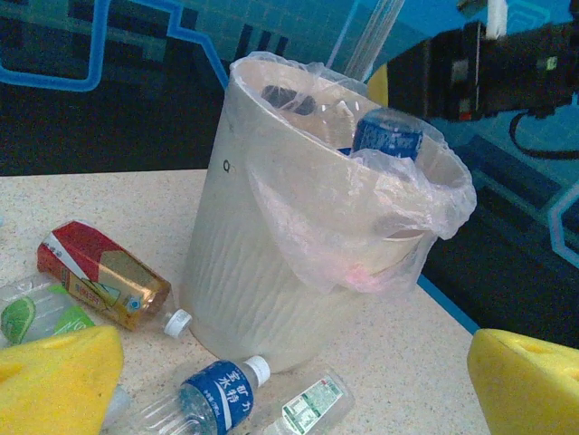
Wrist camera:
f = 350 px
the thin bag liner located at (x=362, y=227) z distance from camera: 27.2 centimeters
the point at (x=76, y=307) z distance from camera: 34.4 centimeters
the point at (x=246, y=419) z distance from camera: 35.6 centimeters
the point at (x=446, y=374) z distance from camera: 54.9 centimeters
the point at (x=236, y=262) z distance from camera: 33.9 centimeters
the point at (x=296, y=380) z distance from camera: 44.0 centimeters
